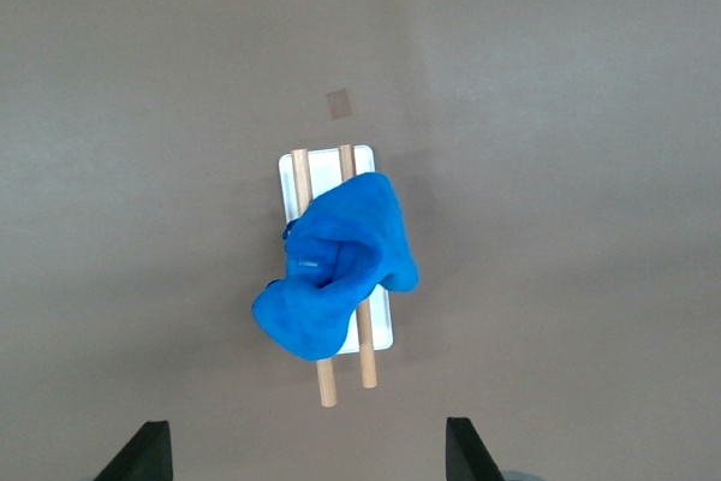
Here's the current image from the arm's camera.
Q1. How should the TCP move, along its own three axes, to reach the towel @ (337, 266)? Roughly is fine.
A1. 1 centimetre to the right / 3 centimetres up / 23 centimetres forward

